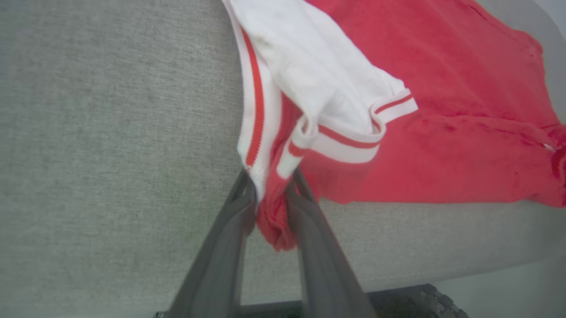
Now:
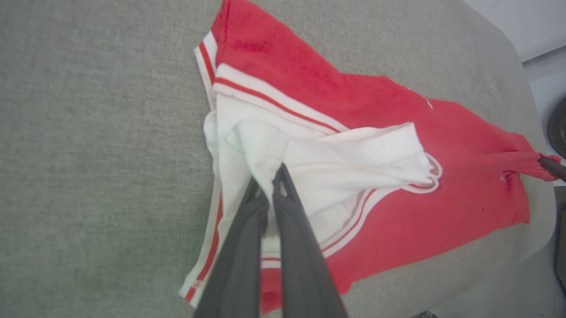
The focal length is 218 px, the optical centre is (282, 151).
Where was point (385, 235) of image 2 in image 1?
[395, 163]
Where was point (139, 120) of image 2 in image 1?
[149, 11]
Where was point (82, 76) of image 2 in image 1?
out of view
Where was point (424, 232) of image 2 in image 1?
[442, 171]
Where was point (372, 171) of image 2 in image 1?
[377, 81]
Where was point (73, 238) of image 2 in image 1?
[81, 100]
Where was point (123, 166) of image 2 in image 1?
[131, 46]
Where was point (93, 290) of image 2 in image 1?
[93, 151]
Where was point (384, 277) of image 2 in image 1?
[394, 212]
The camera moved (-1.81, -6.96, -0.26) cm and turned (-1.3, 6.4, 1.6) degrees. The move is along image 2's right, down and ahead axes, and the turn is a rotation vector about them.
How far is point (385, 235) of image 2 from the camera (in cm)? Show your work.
In image 1: (395, 163)
Lens distortion: small
Corrected for the turn = (395, 163) rotated by (1.3, -6.4, -1.6) degrees = (366, 155)
Parallax in y = 155 - 235 = -80 px
Pixels from centre = 155 - 151 = 4 px
Depth = (focal length * move down - pixels from centre * move ahead) / parallax = (218 * (-6.96) - 4 * (-0.26)) / (-80) = (-1517.28 - (-1.04)) / (-80) = -1516.24 / (-80) = 19.0 cm
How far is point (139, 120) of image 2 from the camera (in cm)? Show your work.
In image 1: (149, 11)
Lens distortion: small
Corrected for the turn = (149, 11) rotated by (1.3, -6.4, -1.6) degrees = (106, -4)
Parallax in y = -4 - 120 = -124 px
Pixels from centre = -4 - 151 = -155 px
Depth = (focal length * move down - pixels from centre * move ahead) / parallax = (218 * (-6.96) - (-155) * (-0.26)) / (-124) = (-1517.28 - 40.3) / (-124) = -1557.58 / (-124) = 12.6 cm
